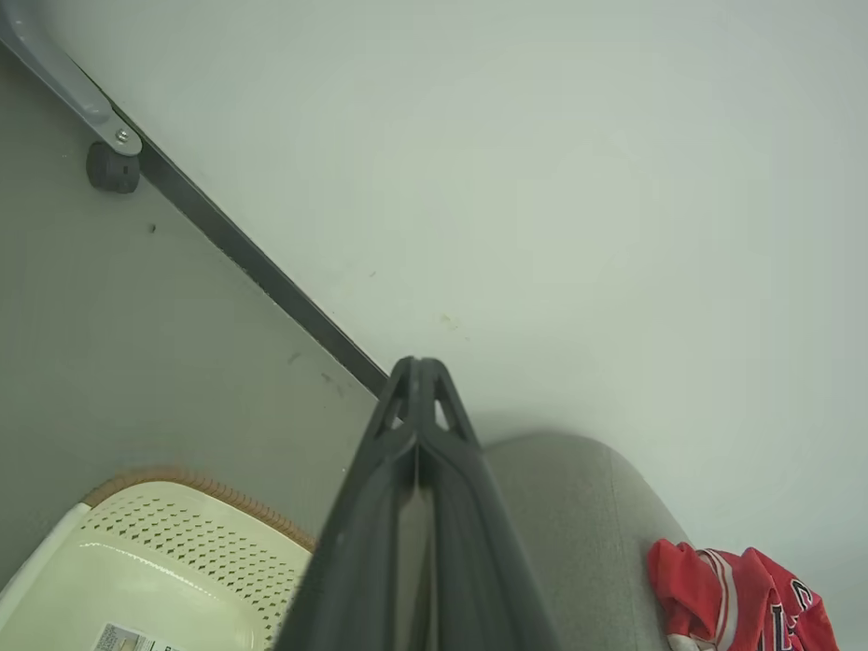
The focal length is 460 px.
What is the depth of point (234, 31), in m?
0.45
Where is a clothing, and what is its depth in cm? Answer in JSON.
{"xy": [747, 619], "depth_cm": 43.9}
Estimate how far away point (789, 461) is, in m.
0.70
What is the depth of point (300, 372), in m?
0.66
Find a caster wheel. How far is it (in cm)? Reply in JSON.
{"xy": [112, 169], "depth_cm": 50.0}
